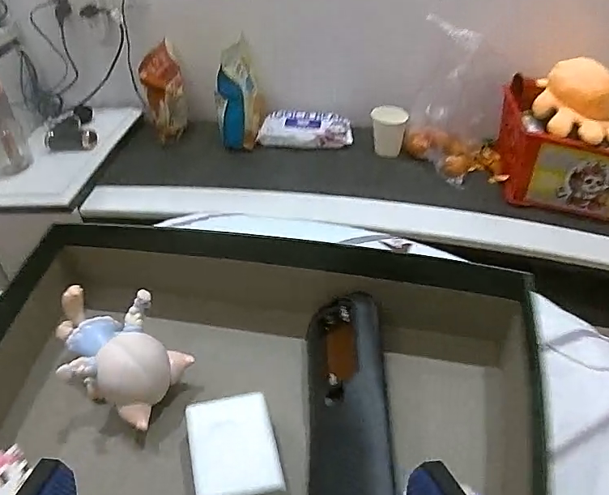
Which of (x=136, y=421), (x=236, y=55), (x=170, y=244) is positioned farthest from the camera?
(x=236, y=55)

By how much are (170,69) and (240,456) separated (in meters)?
0.99

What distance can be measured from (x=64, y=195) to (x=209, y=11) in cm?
49.6

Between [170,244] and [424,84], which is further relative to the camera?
[424,84]

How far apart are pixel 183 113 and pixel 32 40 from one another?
17.70 inches

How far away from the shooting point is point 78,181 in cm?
93.3

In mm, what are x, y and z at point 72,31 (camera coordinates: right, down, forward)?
(-521, -540, 1022)

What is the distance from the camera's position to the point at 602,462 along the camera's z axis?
0.705 ft

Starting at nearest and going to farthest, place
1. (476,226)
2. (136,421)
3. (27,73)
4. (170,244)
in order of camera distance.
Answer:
(136,421)
(170,244)
(476,226)
(27,73)

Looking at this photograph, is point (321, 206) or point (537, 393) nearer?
point (537, 393)

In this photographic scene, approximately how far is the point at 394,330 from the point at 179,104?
0.93m

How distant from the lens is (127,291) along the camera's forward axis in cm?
29.7

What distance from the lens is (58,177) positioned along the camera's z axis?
37.32 inches

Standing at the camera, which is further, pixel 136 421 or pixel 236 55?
pixel 236 55

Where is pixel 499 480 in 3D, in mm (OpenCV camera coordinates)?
(97, 105, 207)

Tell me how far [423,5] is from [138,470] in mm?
976

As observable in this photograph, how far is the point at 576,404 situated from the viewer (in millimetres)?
242

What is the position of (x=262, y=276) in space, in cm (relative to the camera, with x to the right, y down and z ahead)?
(-2.3, 1.6, 27.6)

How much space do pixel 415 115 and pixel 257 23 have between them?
377 mm

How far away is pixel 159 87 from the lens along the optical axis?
3.275ft

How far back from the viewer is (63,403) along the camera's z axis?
0.807ft

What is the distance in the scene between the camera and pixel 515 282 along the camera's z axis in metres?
0.24

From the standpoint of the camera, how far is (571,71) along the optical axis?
79.3 cm
